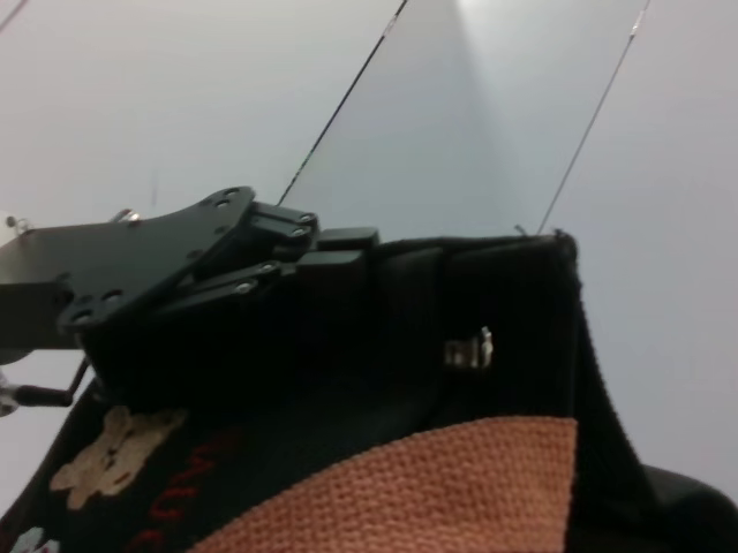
Length of the straight line joining the zipper at <472, 349> and the surface at <46, 142> in inches? Just the number. -> 26.6
Is distance camera to the zipper at <472, 349> smaller than 3 inches? (Y/N) -> N
What's the range from the camera to the surface at <211, 86> in inches? Just the number. -> 32.5
From this vantage point, how far off is the surface at <715, 262> in inches? Just the number. -> 24.4
What distance separates the surface at <640, 159> from the camera in inches? Just the number. -> 27.8
How far are the surface at <640, 159> and the surface at <632, 69> from each other in inches? Just the number. -> 4.9
What's the camera's distance to the surface at <632, 69> in inches? Just the number. -> 30.3
